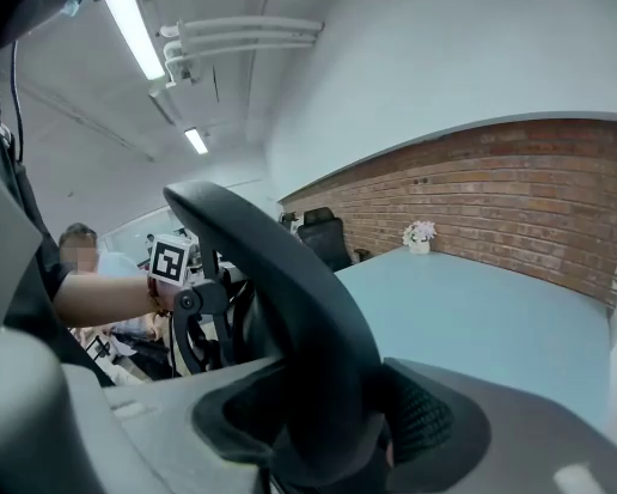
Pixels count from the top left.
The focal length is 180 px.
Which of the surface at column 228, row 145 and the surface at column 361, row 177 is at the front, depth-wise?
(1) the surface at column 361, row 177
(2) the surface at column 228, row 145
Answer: (1)
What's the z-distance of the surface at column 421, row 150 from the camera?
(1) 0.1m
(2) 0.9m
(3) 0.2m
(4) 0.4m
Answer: (2)
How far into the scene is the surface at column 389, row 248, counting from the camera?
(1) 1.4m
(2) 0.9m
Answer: (1)
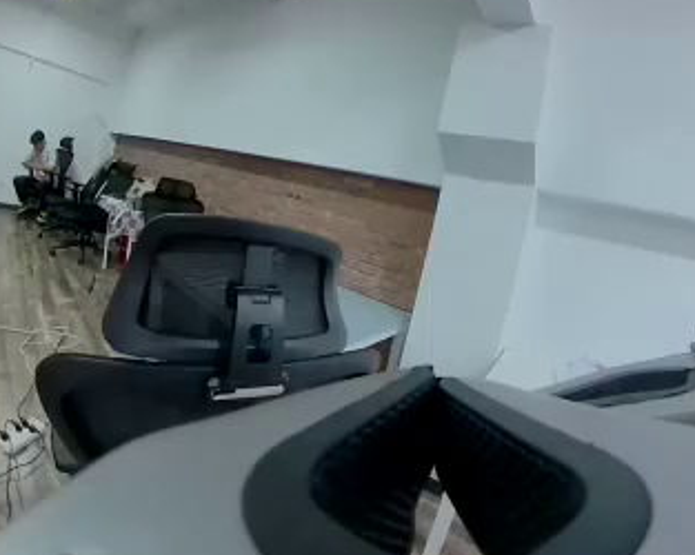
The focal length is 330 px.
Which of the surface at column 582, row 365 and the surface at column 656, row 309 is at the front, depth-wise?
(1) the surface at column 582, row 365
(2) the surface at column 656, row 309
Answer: (2)
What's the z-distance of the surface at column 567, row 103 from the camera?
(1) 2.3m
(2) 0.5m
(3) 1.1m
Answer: (3)
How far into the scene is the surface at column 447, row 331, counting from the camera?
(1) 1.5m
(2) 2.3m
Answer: (1)
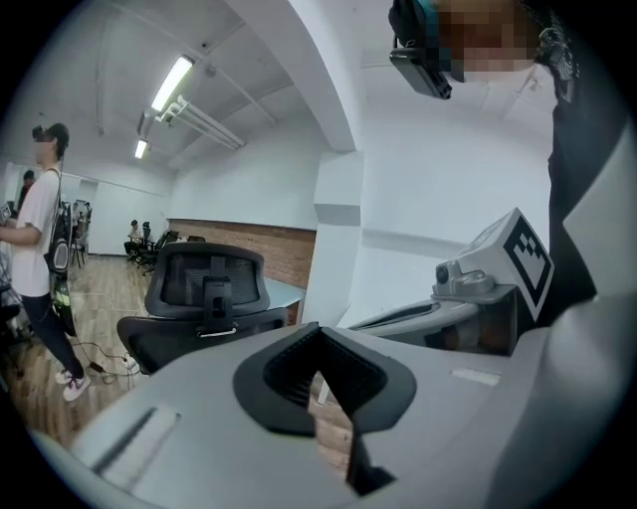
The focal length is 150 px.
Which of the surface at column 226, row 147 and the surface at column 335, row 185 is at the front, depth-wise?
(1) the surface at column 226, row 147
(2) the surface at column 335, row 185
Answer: (2)
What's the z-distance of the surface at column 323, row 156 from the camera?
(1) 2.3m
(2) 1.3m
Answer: (2)
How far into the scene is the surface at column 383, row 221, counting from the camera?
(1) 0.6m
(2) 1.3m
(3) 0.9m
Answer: (2)
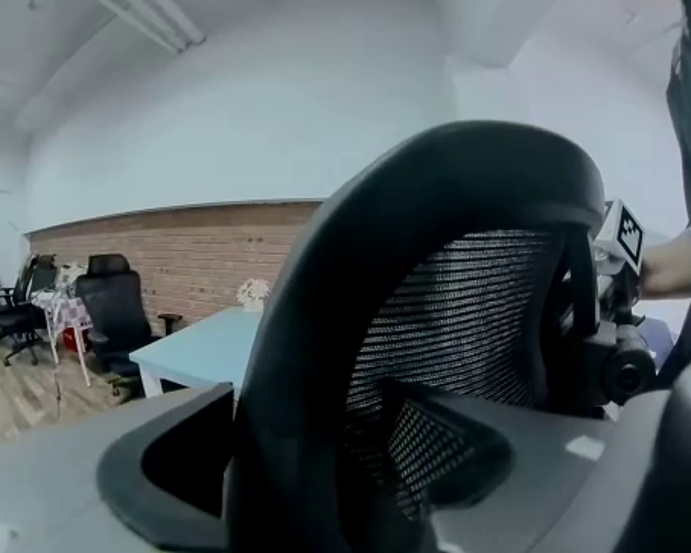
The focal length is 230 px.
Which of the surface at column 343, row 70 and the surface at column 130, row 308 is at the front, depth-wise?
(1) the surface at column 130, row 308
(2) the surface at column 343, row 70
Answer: (2)
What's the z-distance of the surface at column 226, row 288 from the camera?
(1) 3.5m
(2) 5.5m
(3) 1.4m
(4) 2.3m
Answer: (3)
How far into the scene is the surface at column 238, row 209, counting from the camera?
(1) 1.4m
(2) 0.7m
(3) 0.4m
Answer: (1)
